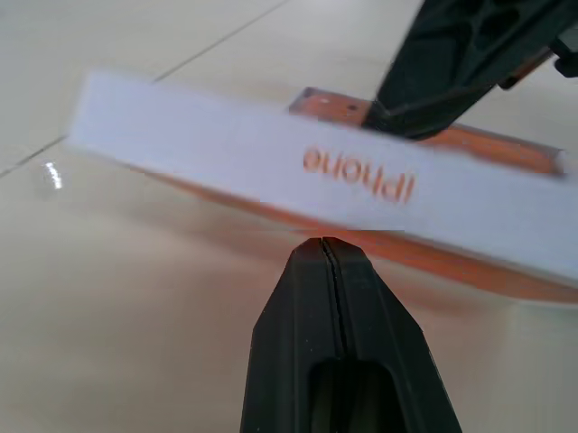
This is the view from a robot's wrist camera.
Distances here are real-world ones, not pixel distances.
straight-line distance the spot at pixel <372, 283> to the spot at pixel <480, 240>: 31 millimeters
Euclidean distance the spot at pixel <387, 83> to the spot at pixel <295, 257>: 49 millimeters
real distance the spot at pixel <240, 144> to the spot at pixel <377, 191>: 36 millimeters
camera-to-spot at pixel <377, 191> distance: 86 millimeters
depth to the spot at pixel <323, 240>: 82 millimeters
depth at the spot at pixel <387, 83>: 87 millimeters
